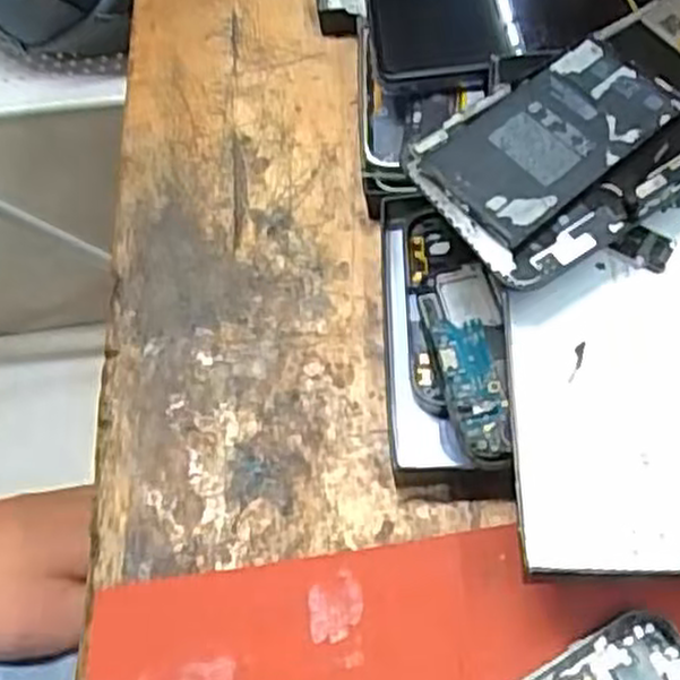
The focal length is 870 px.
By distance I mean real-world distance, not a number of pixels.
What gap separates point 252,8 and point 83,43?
1.361ft

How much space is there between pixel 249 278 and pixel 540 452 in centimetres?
12.5

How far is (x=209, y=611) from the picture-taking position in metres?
0.266

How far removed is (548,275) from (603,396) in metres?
0.039

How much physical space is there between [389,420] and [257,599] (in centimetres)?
6.7

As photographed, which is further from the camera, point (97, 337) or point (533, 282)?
point (97, 337)

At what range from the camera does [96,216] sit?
4.153 feet

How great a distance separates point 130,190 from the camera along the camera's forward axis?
0.343 meters

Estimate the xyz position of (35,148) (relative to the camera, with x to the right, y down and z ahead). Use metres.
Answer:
(-0.415, -0.266, 1.207)

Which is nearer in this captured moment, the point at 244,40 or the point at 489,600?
the point at 489,600

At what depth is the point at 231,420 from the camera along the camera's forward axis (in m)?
0.296

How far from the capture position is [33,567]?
1.231ft

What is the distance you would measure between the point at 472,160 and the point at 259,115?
0.385 feet

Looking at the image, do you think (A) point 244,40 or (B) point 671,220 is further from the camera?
(A) point 244,40

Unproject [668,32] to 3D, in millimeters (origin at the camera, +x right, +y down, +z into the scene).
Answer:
(117, -109, 290)

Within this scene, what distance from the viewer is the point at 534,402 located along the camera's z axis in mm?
259

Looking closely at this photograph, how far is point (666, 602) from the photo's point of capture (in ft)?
0.810

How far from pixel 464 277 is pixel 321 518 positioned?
0.092m

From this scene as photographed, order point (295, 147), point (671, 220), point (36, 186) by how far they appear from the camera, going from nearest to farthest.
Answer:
point (671, 220), point (295, 147), point (36, 186)

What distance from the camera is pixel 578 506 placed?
245 millimetres

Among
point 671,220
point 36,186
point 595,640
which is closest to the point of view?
point 595,640

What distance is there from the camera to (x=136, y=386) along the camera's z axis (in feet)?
1.001

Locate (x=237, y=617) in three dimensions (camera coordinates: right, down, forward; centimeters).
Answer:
(-2.8, 7.8, 26.4)
